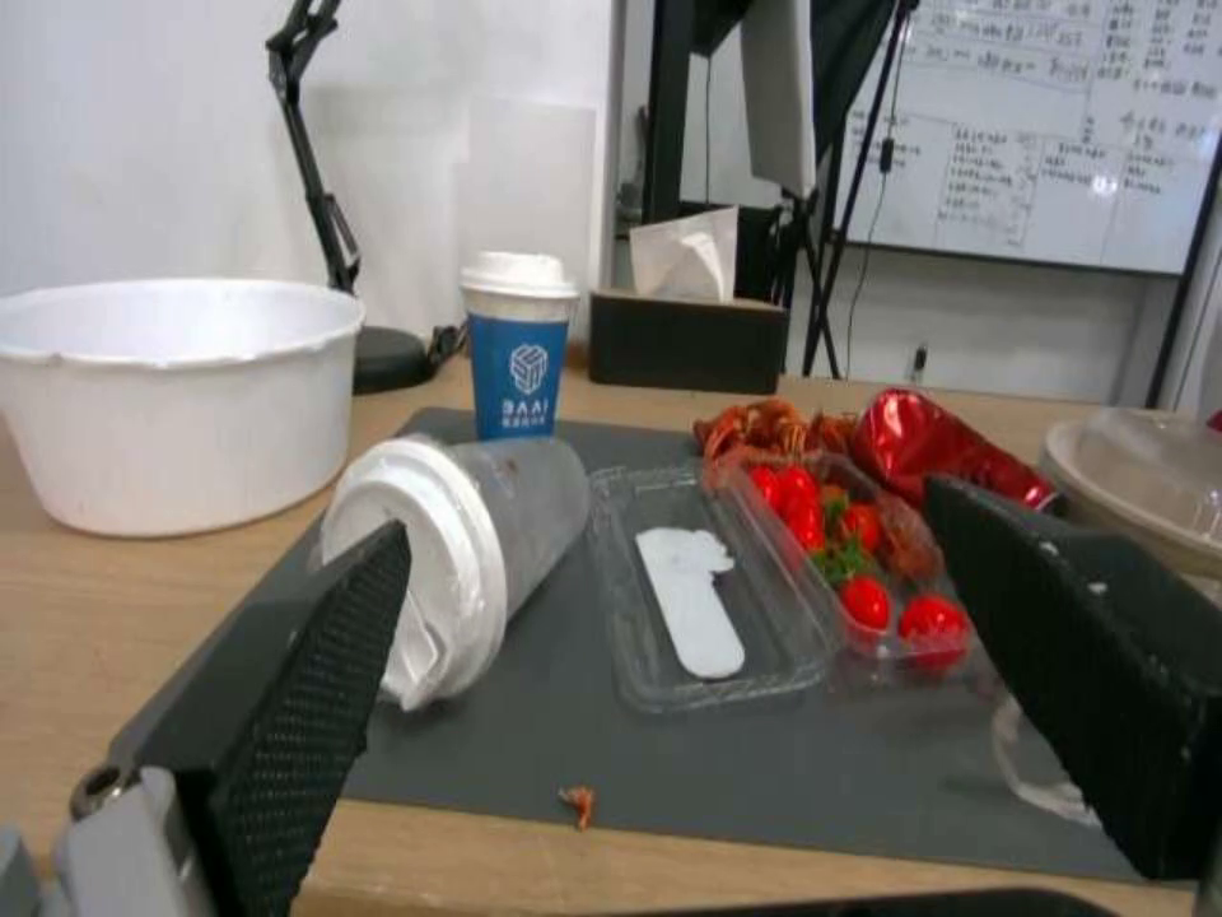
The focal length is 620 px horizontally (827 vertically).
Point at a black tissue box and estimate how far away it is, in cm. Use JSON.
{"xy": [702, 345], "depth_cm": 71.5}
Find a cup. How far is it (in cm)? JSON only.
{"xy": [519, 297], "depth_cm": 42.2}
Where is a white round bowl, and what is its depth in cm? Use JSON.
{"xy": [172, 405], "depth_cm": 34.9}
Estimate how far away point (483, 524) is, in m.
0.257
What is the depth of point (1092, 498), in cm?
36.7
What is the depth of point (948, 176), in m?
2.332
